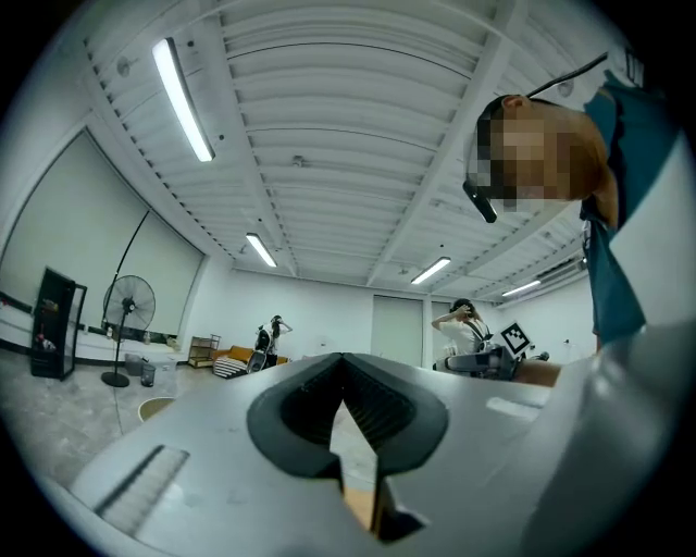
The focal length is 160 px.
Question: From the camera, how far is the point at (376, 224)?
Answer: 241.9 cm

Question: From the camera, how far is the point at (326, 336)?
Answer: 399.8 cm

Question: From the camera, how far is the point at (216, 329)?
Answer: 363.8 cm

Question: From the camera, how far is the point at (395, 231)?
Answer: 247.7 cm

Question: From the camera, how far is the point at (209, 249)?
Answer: 322.1 cm

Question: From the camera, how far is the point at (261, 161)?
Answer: 153.4 cm

